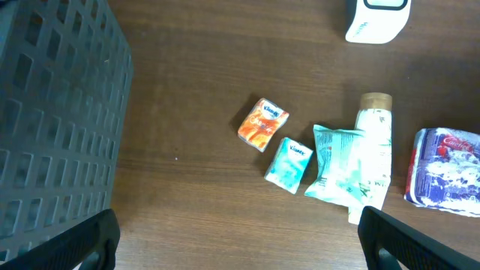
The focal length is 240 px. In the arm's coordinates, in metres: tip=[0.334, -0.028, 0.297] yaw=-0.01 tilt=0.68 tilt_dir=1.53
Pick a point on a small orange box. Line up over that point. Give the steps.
Small orange box: pixel (265, 119)
Going straight down, the gripper lands at: (234, 198)
Gap right in the image: about 0.048 m
Gap up in the image: about 0.126 m
Image right, in the arm's axes = (cos(yaw), sin(yaw)) = (cos(-0.01), sin(-0.01)) = (1.000, -0.010)
Image up, in the arm's axes = (-sin(yaw), cos(yaw)) = (0.010, 1.000)
Move = gap right * image right + gap up * image up = 0.048 * (1.000, -0.010) + 0.126 * (0.010, 1.000) = (0.049, 0.126) m
Goal = tip + move = (0.334, -0.028) + (0.049, 0.126) = (0.383, 0.098) m
Length of the move = sqrt(0.049^2 + 0.126^2) = 0.135 m
Already lined up (within 0.02 m)? 0.135 >= 0.02, so no
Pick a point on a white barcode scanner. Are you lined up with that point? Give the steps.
White barcode scanner: pixel (377, 18)
Going straight down, the gripper lands at: (234, 198)
Gap right in the image: about 0.233 m
Gap up in the image: about 0.296 m
Image right, in the arm's axes = (cos(yaw), sin(yaw)) = (cos(-0.01), sin(-0.01)) = (1.000, -0.010)
Image up, in the arm's axes = (-sin(yaw), cos(yaw)) = (0.010, 1.000)
Move = gap right * image right + gap up * image up = 0.233 * (1.000, -0.010) + 0.296 * (0.010, 1.000) = (0.236, 0.294) m
Goal = tip + move = (0.334, -0.028) + (0.236, 0.294) = (0.570, 0.266) m
Length of the move = sqrt(0.236^2 + 0.294^2) = 0.377 m
Lined up (within 0.02 m)? 0.377 >= 0.02, so no
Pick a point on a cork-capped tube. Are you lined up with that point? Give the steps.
Cork-capped tube: pixel (373, 100)
Going straight down, the gripper lands at: (234, 198)
Gap right in the image: about 0.220 m
Gap up in the image: about 0.156 m
Image right, in the arm's axes = (cos(yaw), sin(yaw)) = (cos(-0.01), sin(-0.01)) = (1.000, -0.010)
Image up, in the arm's axes = (-sin(yaw), cos(yaw)) = (0.010, 1.000)
Move = gap right * image right + gap up * image up = 0.220 * (1.000, -0.010) + 0.156 * (0.010, 1.000) = (0.222, 0.154) m
Goal = tip + move = (0.334, -0.028) + (0.222, 0.154) = (0.556, 0.126) m
Length of the move = sqrt(0.222^2 + 0.154^2) = 0.270 m
Lined up (within 0.02 m)? 0.270 >= 0.02, so no
